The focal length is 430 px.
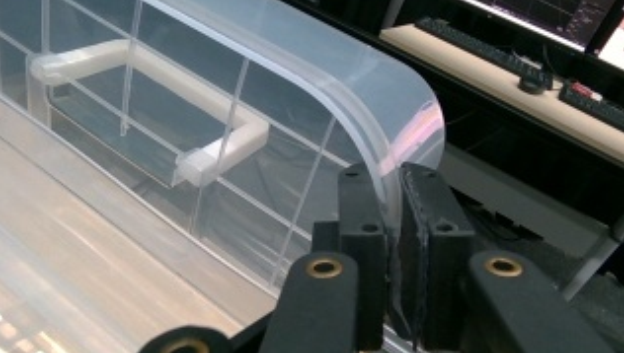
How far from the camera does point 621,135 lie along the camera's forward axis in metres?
1.003

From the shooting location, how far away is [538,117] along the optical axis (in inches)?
35.03

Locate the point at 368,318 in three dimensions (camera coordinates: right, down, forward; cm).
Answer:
(1.1, 2.7, 8.1)

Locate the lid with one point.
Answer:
(368, 109)

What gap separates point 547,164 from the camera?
167.5cm

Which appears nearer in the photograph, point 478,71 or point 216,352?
point 216,352

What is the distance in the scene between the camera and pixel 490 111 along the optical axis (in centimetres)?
88.8

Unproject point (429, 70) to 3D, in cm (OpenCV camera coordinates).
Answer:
(26.0, -23.5, 92.0)

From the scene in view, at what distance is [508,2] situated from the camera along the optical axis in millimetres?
1291

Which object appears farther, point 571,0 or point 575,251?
point 575,251

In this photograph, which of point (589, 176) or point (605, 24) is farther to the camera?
point (589, 176)

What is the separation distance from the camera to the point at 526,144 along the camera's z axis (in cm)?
166.8

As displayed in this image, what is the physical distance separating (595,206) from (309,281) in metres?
1.899

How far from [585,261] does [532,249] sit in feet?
1.394

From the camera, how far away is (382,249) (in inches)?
3.18

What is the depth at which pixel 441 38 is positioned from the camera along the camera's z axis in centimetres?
125.3

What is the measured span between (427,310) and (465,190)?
1.587 m

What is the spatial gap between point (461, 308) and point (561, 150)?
91.0 centimetres
